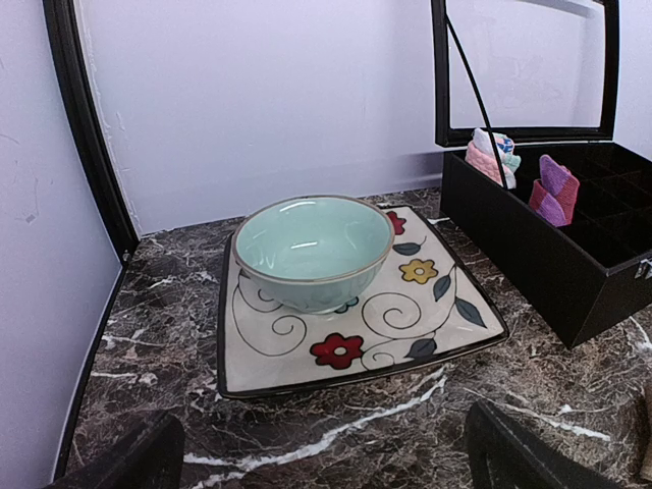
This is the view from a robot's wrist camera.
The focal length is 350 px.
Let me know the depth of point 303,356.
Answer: about 9 in
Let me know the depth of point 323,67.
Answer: about 15 in
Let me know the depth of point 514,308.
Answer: about 10 in
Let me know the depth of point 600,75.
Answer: about 15 in
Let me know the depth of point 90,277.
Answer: about 14 in
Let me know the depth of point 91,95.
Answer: about 14 in
